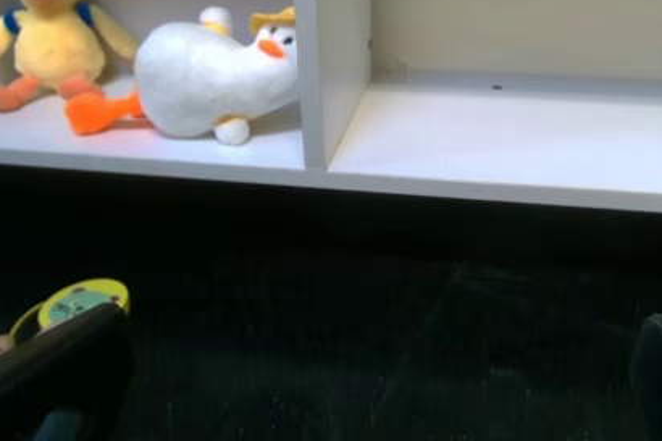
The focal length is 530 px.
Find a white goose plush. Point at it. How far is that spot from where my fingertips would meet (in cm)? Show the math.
Where the fingertips would meet: pixel (384, 317), depth ≈ 9.9 cm
White goose plush: pixel (212, 83), depth ≈ 33.5 cm
Ahead = object depth - fingertip depth = 33.5 - 9.9 = 23.6 cm
Right of the fingertips ≈ -10.9 cm
Down from the fingertips ≈ -7.6 cm
Straight-line distance = sqrt(ahead^2 + right^2 + down^2) = sqrt(23.6^2 + (-10.9)^2 + (-7.6)^2) = 27.1 cm
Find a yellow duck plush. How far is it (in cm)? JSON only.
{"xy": [54, 28], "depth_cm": 41.7}
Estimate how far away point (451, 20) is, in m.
0.47
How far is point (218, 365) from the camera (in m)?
0.30
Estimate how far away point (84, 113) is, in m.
0.36
